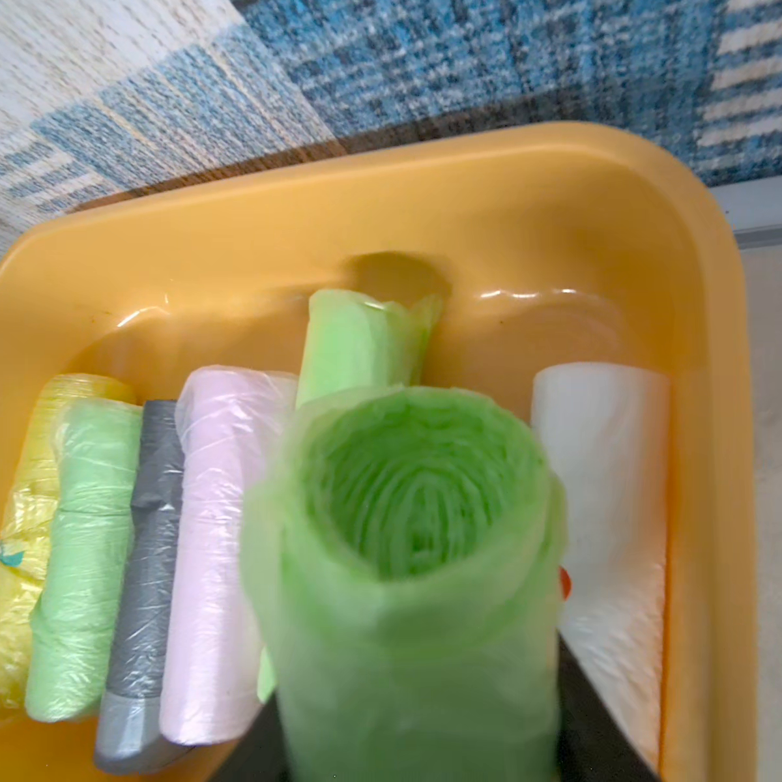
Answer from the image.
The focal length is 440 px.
To aim the arm at the white roll at column 599, row 405, jog it 2.0 in to the right and 0.9 in up.
Relative to the camera, the green roll at column 100, row 425 sits at a depth of 8.3 in.
In the photo, the green roll at column 100, row 425 is found to the left of the gripper.
Compared with the fingertips, the grey roll at column 130, row 747 sits off to the side by 5.1 in to the left.
Measured against the claw, the pink roll at column 234, row 408 lies left.
In this camera frame, the fingers aim at the grey roll at column 130, row 747 once they move down.
